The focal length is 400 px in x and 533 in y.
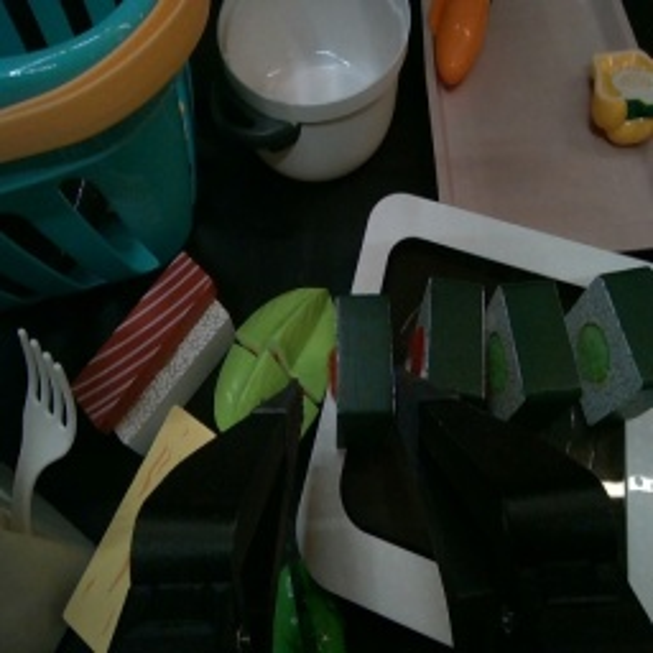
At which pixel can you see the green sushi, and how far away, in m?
(462,345), 0.145 m

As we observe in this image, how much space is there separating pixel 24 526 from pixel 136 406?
5.9cm

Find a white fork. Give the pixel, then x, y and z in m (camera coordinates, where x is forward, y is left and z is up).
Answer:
[36, 424], at (0.142, 0.104, -0.026)

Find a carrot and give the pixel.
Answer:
[462, 31]

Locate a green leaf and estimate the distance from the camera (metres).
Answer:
[276,358], 0.194 metres

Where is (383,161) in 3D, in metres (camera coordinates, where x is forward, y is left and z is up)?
(0.268, -0.038, 0.084)

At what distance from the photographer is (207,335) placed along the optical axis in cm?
21.0

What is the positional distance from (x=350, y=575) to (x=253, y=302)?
126mm

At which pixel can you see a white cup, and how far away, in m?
(312, 72), 0.298 m

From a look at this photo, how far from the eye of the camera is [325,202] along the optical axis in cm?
25.8

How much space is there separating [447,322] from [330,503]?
0.248 feet

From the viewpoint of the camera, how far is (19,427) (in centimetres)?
21.8

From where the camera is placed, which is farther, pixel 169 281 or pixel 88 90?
pixel 169 281

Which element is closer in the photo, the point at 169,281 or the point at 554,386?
the point at 554,386

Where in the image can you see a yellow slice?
[128, 526]

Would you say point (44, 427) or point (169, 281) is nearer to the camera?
point (44, 427)

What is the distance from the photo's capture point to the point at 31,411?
143 millimetres

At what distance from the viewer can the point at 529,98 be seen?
280 millimetres

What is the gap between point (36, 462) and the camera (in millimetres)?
143

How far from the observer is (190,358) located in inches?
8.13

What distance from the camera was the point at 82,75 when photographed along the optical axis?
0.398ft

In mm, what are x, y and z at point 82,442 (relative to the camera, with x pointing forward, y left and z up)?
(212, 131, -46)

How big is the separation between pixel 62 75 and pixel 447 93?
0.24 m
